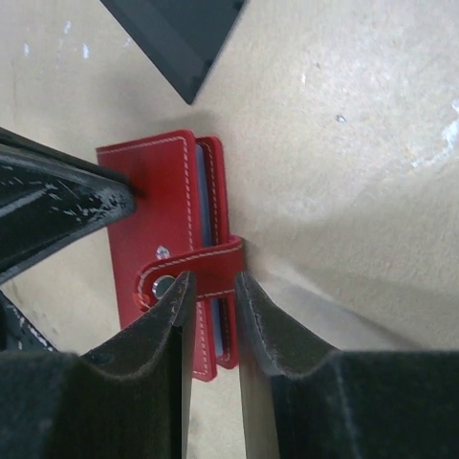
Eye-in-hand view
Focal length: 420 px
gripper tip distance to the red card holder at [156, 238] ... 46 mm.
